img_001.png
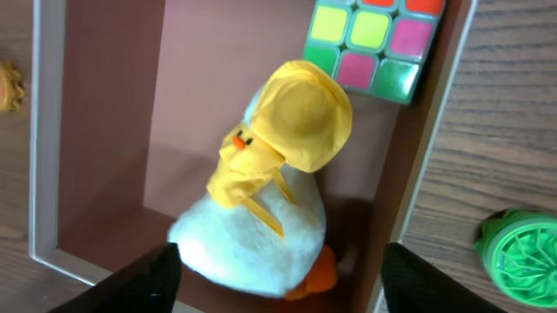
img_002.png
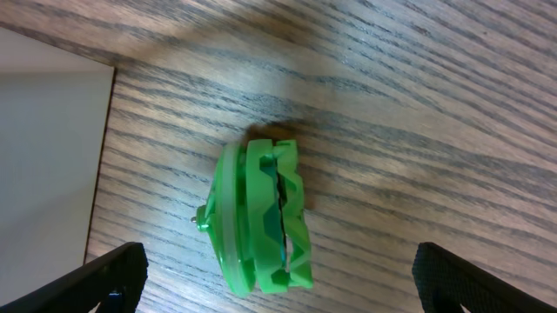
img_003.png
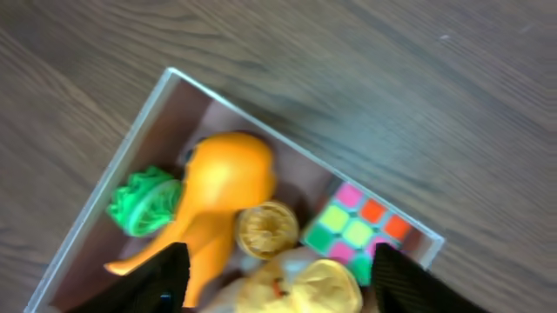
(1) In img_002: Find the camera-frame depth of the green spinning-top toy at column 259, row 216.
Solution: 7.3cm
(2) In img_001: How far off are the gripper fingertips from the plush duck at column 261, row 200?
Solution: 5.3cm
